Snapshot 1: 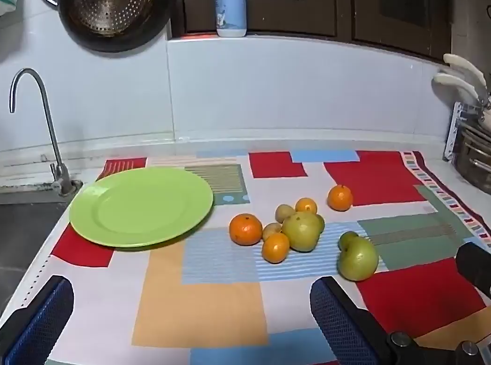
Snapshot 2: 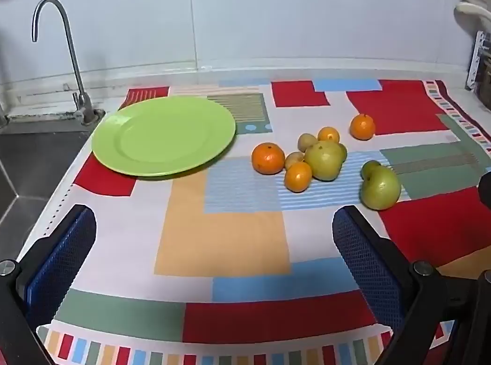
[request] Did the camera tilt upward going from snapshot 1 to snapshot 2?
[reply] No
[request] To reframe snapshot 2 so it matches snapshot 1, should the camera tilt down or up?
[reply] Up
